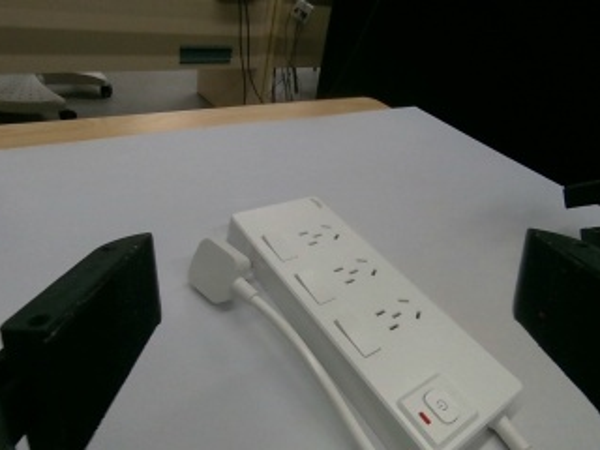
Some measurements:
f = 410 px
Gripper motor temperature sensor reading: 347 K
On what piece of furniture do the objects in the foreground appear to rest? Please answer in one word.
Table
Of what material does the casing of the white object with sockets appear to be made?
The casing appears to be made of plastic.
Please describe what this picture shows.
The picture shows a white power strip and a white plug with a cable lying on a pale surface, with dark gripper jaws visible at the left and right edges.
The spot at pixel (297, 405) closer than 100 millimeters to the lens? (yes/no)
No.
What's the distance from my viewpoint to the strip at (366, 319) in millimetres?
256 millimeters.
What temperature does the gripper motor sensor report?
It reports 347 K.
